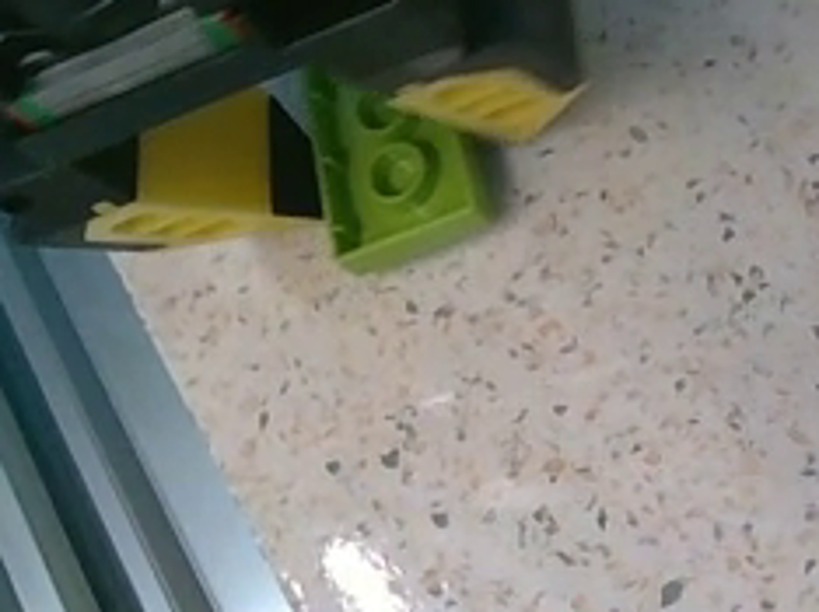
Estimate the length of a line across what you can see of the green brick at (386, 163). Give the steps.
Physical span ≈ 3.3 cm
Opposite edges: (318, 177), (476, 145)
Span in pixels = √((476 - 318)² + (177 - 145)²) = 161 px
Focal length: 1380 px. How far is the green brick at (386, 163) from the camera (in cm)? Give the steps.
Distance = focal length · physical span / span in pixels = 1380 · 3.3 / 161 = 28.3 cm
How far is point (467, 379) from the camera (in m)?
0.268
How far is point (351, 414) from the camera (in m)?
0.274
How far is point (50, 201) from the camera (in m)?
0.230
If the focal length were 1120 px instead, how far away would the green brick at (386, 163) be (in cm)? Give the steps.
Distance = focal length · physical span / span in pixels = 1120 · 3.3 / 161 = 23.0 cm
